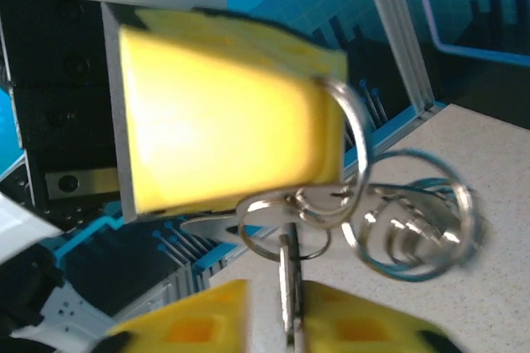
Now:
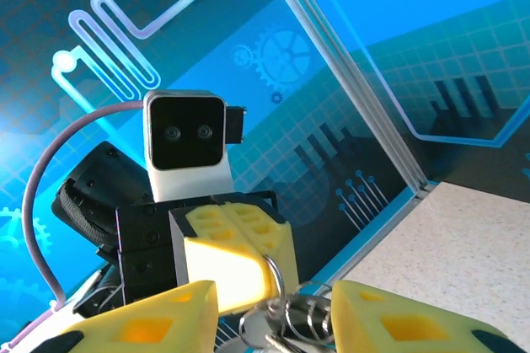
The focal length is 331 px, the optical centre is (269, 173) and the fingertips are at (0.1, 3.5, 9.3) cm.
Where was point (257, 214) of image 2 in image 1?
[278, 34]
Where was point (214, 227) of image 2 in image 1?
[192, 29]
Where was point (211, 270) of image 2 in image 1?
[178, 106]
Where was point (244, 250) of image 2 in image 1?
[265, 65]
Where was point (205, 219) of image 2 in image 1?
[174, 20]
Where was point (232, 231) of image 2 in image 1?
[230, 39]
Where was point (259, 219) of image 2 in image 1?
[283, 40]
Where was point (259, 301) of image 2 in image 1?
[285, 185]
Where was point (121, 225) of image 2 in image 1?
[11, 27]
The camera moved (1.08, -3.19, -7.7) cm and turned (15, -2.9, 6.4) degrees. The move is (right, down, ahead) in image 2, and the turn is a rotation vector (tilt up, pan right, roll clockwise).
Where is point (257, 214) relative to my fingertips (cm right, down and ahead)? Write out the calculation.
In image 1: (278, 34)
Lens distortion: small
With the camera's turn undone = (278, 34) rotated by (-15, 2.9, -6.4) degrees = (284, 126)
Parallax in y = 126 - 214 = -88 px
Pixels from centre = 126 - 173 = -47 px
Depth = (focal length * move down - pixels from centre * move ahead) / parallax = (331 * (-3.19) - (-47) * (-7.7)) / (-88) = (-1055.89 - 361.9) / (-88) = -1417.79 / (-88) = 16.1 cm
Right of the camera = (x - centre x) * depth / focal length = (257 - 269) * 16.1 / 331 = -0.6 cm
Down from the camera = (y - centre y) * depth / focal length = (214 - 173) * 16.1 / 331 = 2.0 cm
From the fingertips = (right, down, depth) - fingertips = (-0.6, 2.0, 16.1) - (0.1, 3.5, 9.3) = (-0.7, -1.5, 6.8) cm
Between the fingers? no
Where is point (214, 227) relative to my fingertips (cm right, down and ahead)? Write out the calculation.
In image 1: (192, 29)
Lens distortion: small
With the camera's turn undone = (192, 29) rotated by (-15, 2.9, -6.4) degrees = (205, 132)
Parallax in y = 132 - 227 = -95 px
Pixels from centre = 132 - 173 = -41 px
Depth = (focal length * move down - pixels from centre * move ahead) / parallax = (331 * (-3.19) - (-41) * (-7.7)) / (-95) = (-1055.89 - 315.7) / (-95) = -1371.59 / (-95) = 14.4 cm
Right of the camera = (x - centre x) * depth / focal length = (214 - 269) * 14.4 / 331 = -2.4 cm
Down from the camera = (y - centre y) * depth / focal length = (227 - 173) * 14.4 / 331 = 2.3 cm
From the fingertips = (right, down, depth) - fingertips = (-2.4, 2.3, 14.4) - (0.1, 3.5, 9.3) = (-2.5, -1.2, 5.1) cm
Between the fingers? no
